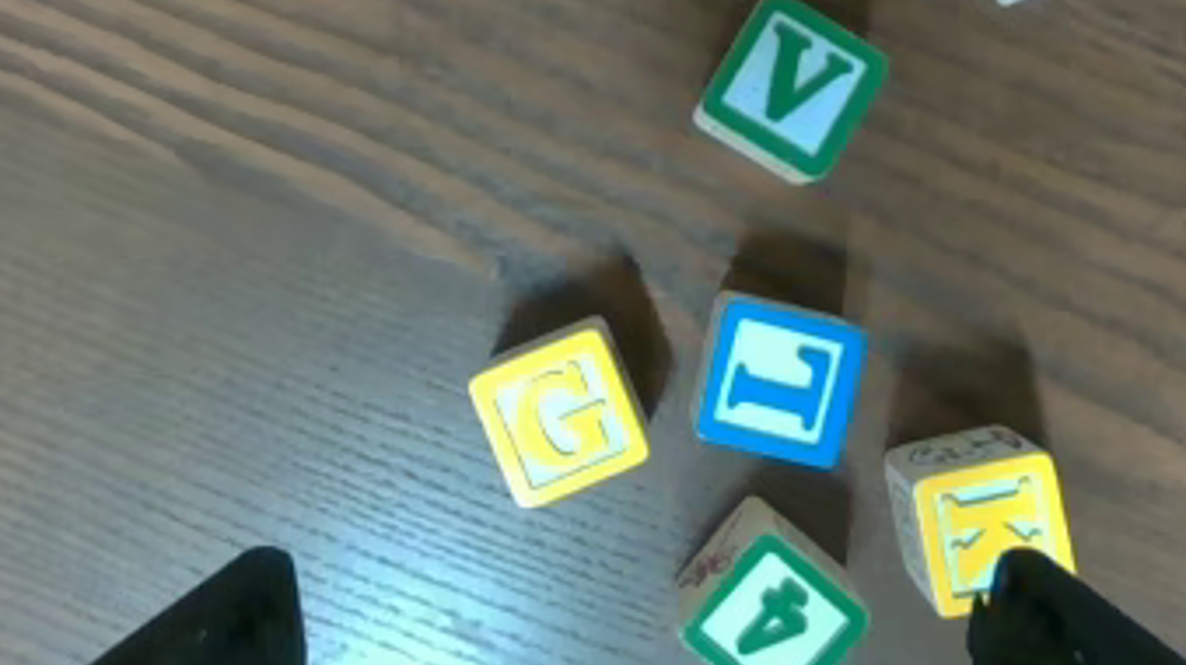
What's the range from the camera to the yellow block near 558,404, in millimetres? 237mm
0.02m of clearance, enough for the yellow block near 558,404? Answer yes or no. no
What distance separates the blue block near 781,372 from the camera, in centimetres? 24cm
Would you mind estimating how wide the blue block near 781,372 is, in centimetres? 3cm
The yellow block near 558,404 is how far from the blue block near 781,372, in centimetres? 5cm
